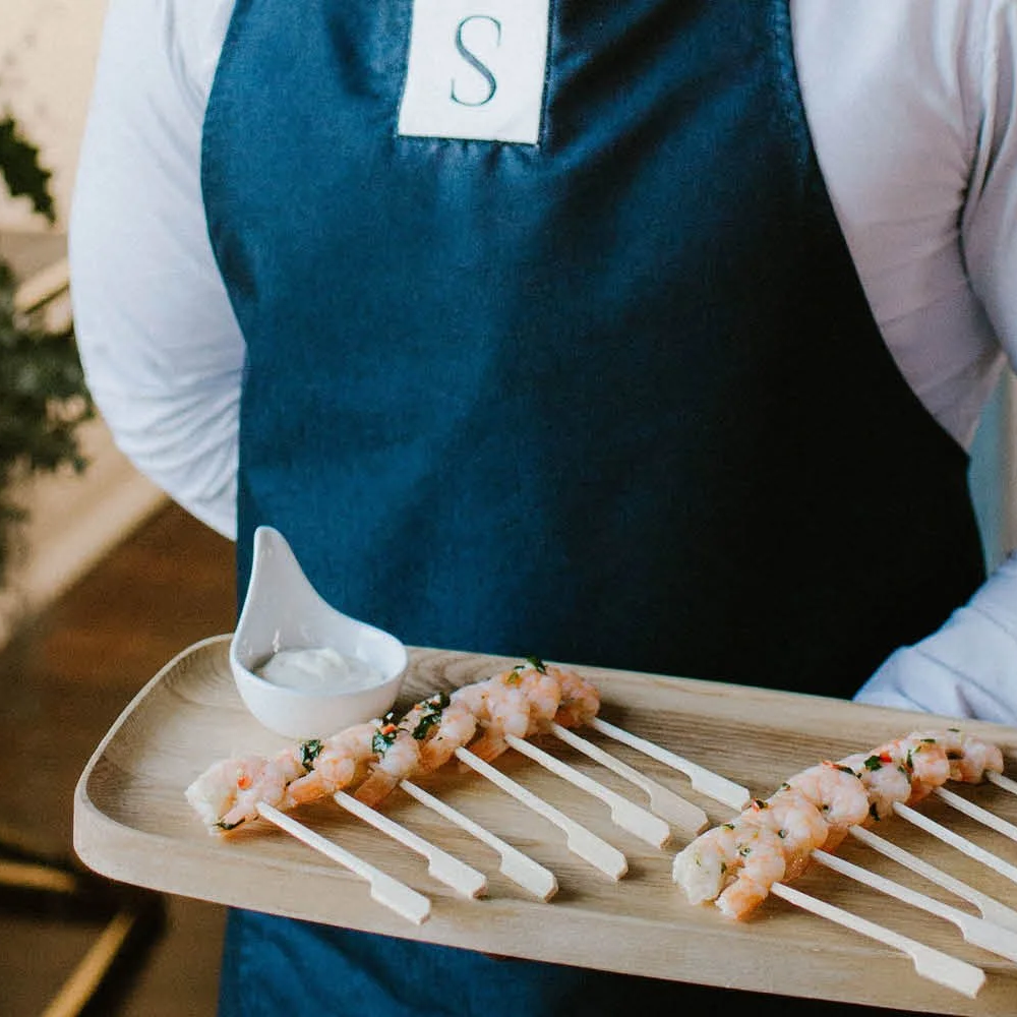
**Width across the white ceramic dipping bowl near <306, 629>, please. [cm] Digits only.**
5.9

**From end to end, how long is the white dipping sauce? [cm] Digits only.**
5.1

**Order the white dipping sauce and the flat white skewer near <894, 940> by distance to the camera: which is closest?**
flat white skewer

